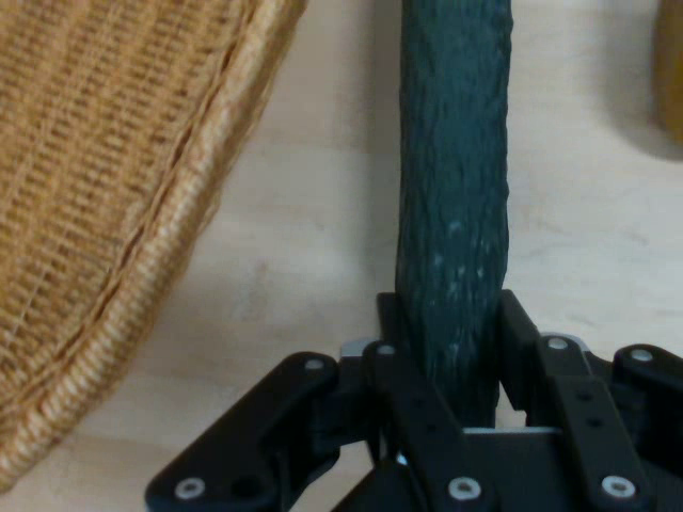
- How far is point (52, 341) from me, looking through this camera? Round it. Reply in plain English.
- It's roughly 10 in from the lens.
- How far is point (651, 208) from me, looking through this camera? Round it. Reply in plain English.
- It's roughly 10 in from the lens.
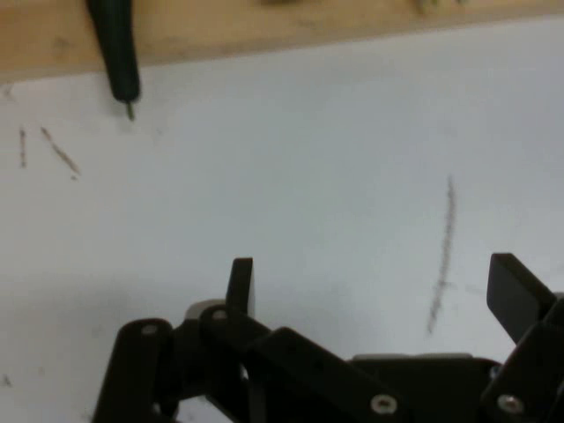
- How far is point (371, 43) from me, looking through this camera? Round it. Reply in plain English.
- It's roughly 15 in from the lens.
- How far is point (148, 266) from me, looking through this camera? Round it. Reply in plain English.
- It's roughly 14 in from the lens.
